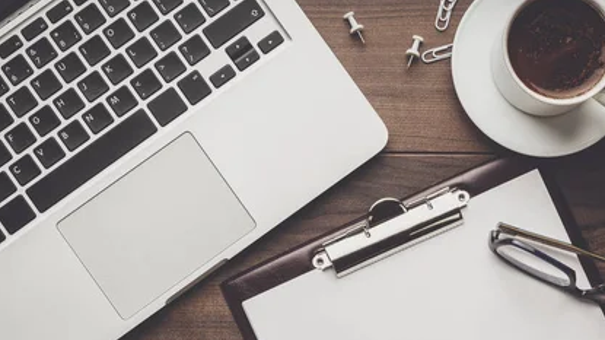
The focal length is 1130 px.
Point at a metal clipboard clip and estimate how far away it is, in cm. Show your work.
Location: (392, 229)
Endpoints: (314, 264), (468, 196)
Size in the image = sqrt((468 - 314)**2 + (264 - 196)**2) = 168 px
True size ~ 10.9 cm
Depth = focal length * true size / size in the image = 1130 * 10.9 / 168 = 73.3 cm
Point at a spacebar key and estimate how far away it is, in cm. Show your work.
Location: (91, 161)
Endpoints: (34, 202), (150, 120)
Size in the image = sqrt((150 - 34)**2 + (202 - 120)**2) = 142 px
True size ~ 9.1 cm
Depth = focal length * true size / size in the image = 1130 * 9.1 / 142 = 72.4 cm
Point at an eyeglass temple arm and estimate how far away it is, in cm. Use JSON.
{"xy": [585, 253], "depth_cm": 71.3}
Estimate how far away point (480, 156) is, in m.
0.746
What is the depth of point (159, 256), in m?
0.728
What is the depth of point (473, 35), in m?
0.731
